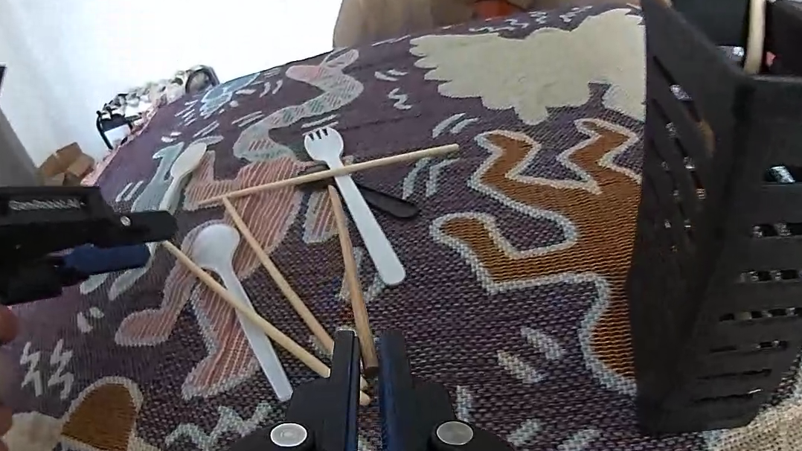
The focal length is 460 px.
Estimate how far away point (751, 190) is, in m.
0.062
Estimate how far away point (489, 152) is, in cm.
27.1
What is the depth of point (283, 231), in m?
0.273
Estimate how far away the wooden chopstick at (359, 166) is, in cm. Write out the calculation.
Real span ≈ 17.1 cm
Opposite edges: (216, 197), (458, 146)
Span in the image = √((458 - 216)² + (197 - 146)²) = 247 px
Depth = focal length × real span / span in the image = 460 × 17.1 / 247 = 31.8 cm
